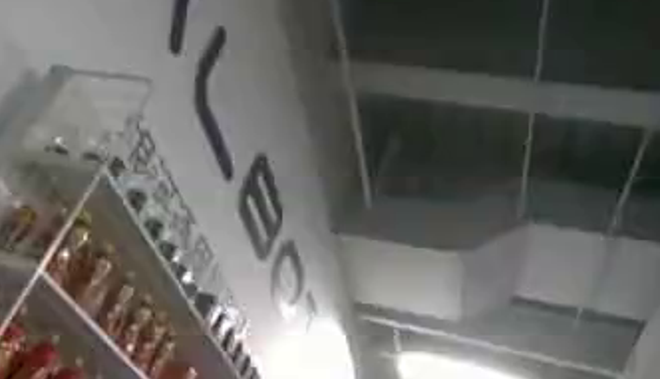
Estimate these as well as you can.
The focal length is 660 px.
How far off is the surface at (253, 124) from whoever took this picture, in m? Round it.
3.40 meters
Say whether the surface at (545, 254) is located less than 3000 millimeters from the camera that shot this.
nope
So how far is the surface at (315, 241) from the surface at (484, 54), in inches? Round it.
64 inches
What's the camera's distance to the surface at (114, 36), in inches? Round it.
89 inches
